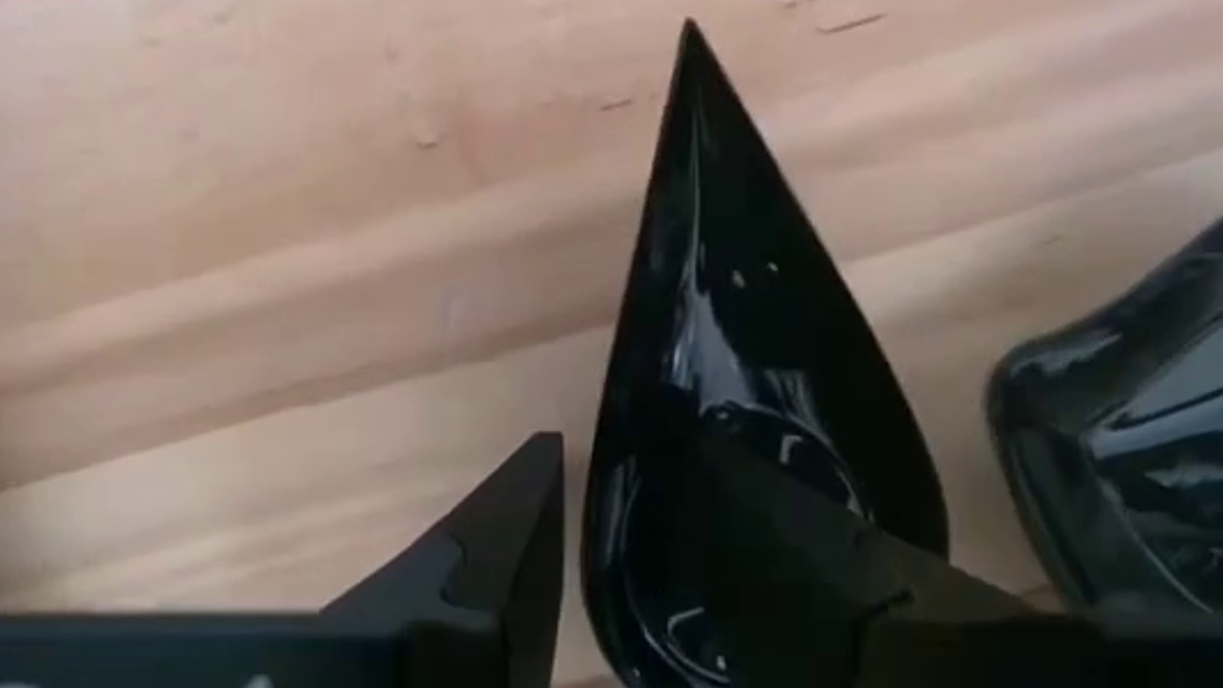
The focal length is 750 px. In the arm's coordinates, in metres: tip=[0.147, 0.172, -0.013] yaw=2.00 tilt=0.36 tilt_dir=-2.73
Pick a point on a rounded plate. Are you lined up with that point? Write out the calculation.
Rounded plate: at (1169, 439)
Where the gripper would land: (632, 472)
Error right in the picture ≈ 0.060 m
Error up in the picture ≈ 0.007 m
Picture right, in the arm's axes = (cos(yaw), sin(yaw)) = (cos(2.00), sin(2.00)) = (-0.416, 0.909)
Picture up, in the arm's axes = (-sin(yaw), cos(yaw)) = (-0.909, -0.416)
Move = error right × picture right + error up × picture up = 0.060 × (-0.416, 0.909) + 0.007 × (-0.909, -0.416) = (-0.031, 0.052) m
Goal = tip + move = (0.147, 0.172) + (-0.031, 0.052) = (0.116, 0.224) m
Length of the move = √((-0.031)² + 0.052²) = 0.061 m
Lined up (within 0.02 m)? 0.061 ≥ 0.02, so no
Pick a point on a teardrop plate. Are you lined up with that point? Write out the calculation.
Teardrop plate: at (744, 402)
Where the gripper would land: (632, 472)
Error right in the picture ≈ 0.012 m
Error up in the picture ≈ 0.011 m
Picture right, in the arm's axes = (cos(yaw), sin(yaw)) = (cos(2.00), sin(2.00)) = (-0.416, 0.909)
Picture up, in the arm's axes = (-sin(yaw), cos(yaw)) = (-0.909, -0.416)
Move = error right × picture right + error up × picture up = 0.012 × (-0.416, 0.909) + 0.011 × (-0.909, -0.416) = (-0.015, 0.006) m
Goal = tip + move = (0.147, 0.172) + (-0.015, 0.006) = (0.132, 0.178) m
Length of the move = √((-0.015)² + 0.006²) = 0.016 m
Lined up (within 0.02 m)? 0.016 < 0.02, so yes
